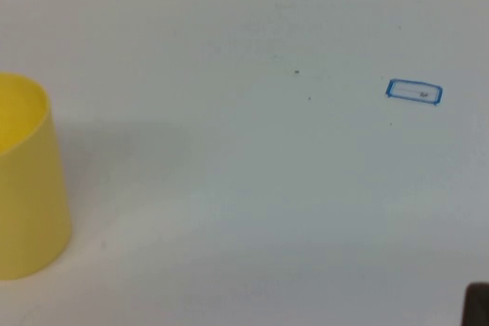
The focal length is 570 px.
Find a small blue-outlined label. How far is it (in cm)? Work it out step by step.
Location: (412, 90)
Edge pixels: (388, 86), (441, 95)
Apparent span = sqrt((441 - 388)^2 + (95 - 86)^2) = 54 px
Real span: about 3.6 cm
Distance = focal length * real span / apparent span = 570 * 3.6 / 54 = 38.0 cm
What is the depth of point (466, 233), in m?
0.30
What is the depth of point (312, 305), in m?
0.27
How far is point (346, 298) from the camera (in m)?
0.27
